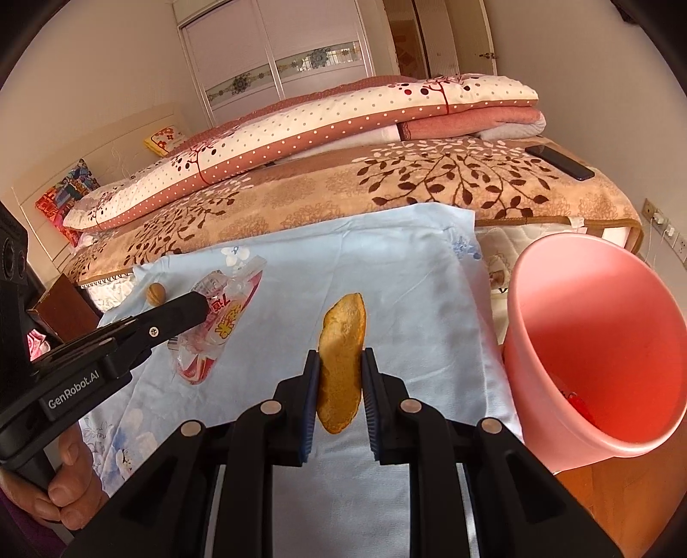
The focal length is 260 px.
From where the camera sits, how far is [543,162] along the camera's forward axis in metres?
0.35

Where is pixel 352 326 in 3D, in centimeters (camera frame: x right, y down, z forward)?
(0.6, 1.7, 12.9)

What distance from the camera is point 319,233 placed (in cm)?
31.9

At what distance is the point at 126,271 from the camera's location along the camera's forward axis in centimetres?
49.1

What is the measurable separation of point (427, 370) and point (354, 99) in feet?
1.73

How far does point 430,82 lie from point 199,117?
259.7cm

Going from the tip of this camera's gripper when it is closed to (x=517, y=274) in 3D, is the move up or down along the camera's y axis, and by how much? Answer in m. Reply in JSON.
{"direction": "up", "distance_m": 0.049}

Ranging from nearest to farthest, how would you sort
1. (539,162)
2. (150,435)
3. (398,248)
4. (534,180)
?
1. (150,435)
2. (398,248)
3. (534,180)
4. (539,162)

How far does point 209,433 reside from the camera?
0.07 m

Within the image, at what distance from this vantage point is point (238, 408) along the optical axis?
18.8 centimetres

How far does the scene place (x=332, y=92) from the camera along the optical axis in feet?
3.90

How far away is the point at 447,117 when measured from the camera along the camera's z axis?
0.45m

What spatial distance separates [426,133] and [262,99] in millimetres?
2360

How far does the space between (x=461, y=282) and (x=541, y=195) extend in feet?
0.84

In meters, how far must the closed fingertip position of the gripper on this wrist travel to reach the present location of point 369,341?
0.09

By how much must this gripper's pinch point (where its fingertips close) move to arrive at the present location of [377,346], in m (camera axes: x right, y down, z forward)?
(0.028, 0.007, 0.078)

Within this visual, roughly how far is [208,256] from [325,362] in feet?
0.99

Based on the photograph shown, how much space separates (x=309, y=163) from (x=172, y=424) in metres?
0.52

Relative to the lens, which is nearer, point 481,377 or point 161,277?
point 481,377

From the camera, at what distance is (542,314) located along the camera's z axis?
236mm

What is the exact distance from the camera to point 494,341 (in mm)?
177

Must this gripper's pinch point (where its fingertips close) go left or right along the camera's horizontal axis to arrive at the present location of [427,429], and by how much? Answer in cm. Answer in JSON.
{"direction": "right", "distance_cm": 2.4}

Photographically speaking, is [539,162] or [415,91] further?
[415,91]

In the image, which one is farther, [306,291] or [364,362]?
[306,291]

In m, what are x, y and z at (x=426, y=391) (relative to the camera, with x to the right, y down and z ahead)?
(0.059, 0.070, 0.169)

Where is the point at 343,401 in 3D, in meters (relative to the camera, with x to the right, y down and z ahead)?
(0.001, 0.047, 0.106)

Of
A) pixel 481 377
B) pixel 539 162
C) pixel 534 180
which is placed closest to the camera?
pixel 481 377
